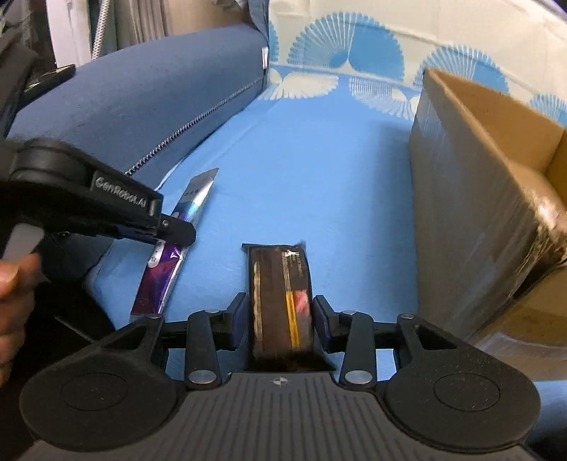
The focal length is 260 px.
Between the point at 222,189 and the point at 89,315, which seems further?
the point at 222,189

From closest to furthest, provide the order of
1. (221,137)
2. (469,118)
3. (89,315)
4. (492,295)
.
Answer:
(492,295)
(469,118)
(89,315)
(221,137)

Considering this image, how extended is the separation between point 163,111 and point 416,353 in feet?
1.13

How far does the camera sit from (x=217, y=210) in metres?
0.27

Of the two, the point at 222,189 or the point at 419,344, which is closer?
the point at 419,344

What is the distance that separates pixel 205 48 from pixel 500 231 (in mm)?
447

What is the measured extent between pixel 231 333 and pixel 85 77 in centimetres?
29.7

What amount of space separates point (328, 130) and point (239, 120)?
0.16 meters

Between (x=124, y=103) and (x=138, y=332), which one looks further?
(x=124, y=103)

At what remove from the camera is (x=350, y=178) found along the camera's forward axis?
299mm

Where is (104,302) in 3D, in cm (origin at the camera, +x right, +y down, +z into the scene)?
(-15.5, 5.8, 19.0)

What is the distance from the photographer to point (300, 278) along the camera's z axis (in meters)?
0.15

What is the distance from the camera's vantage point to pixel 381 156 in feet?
1.10

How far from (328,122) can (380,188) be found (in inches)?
7.31

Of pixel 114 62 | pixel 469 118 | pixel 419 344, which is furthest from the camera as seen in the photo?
pixel 114 62

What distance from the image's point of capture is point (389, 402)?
0.149ft

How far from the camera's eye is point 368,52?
0.48m

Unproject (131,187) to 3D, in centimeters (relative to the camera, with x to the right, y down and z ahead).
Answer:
(-6.9, -2.3, 10.7)

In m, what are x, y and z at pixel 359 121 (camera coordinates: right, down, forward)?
(0.137, -0.199, 0.415)

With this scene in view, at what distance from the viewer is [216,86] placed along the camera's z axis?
0.37 m

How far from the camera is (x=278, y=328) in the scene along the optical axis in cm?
12.9

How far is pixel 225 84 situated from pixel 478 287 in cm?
45.6

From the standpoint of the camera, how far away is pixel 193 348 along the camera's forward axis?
0.07 metres
